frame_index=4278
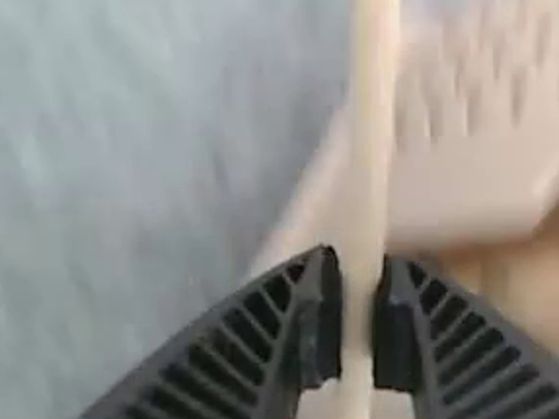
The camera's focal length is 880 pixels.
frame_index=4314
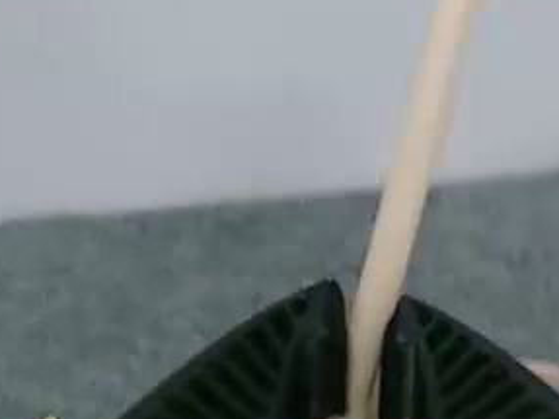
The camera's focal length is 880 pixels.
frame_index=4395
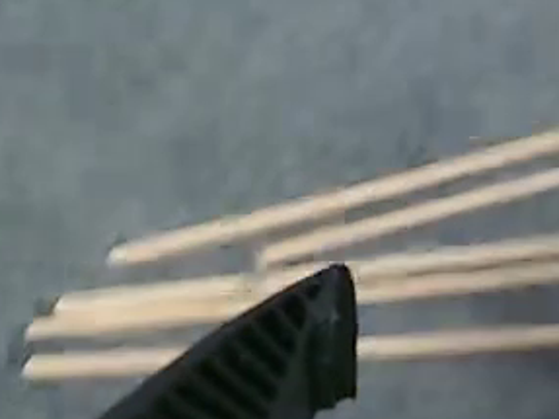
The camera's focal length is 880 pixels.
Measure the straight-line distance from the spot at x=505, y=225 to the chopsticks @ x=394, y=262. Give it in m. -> around 0.04 metres
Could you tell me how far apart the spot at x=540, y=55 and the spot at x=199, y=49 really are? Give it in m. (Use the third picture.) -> around 0.12 metres
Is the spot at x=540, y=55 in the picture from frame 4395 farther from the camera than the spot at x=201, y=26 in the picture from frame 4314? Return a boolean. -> false
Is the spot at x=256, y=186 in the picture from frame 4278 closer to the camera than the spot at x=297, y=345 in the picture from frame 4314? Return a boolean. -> false
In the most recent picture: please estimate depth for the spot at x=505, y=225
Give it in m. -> around 0.29 metres
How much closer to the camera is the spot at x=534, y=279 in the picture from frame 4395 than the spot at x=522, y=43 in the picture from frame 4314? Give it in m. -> 0.22 metres
